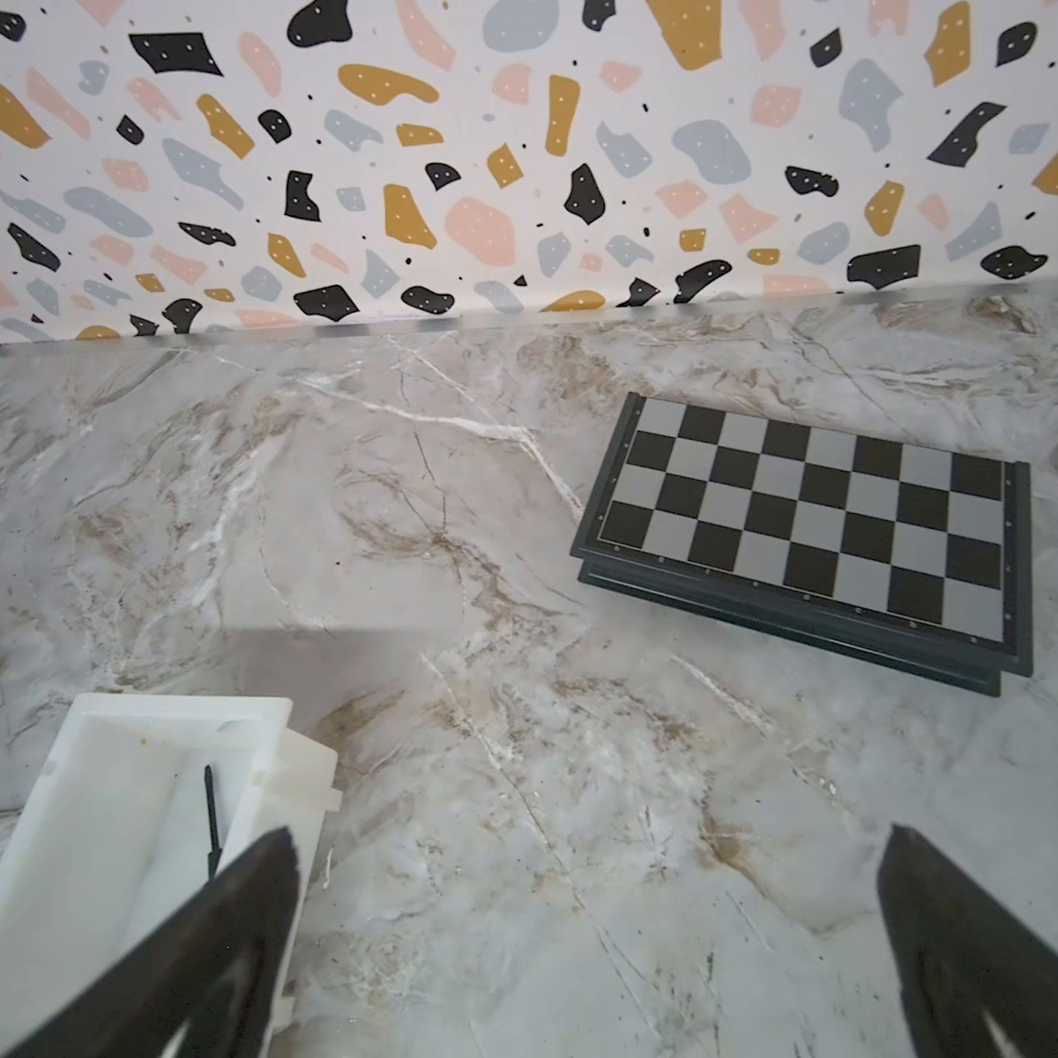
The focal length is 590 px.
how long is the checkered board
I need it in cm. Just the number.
24.2
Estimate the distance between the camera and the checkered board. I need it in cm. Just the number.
34.1
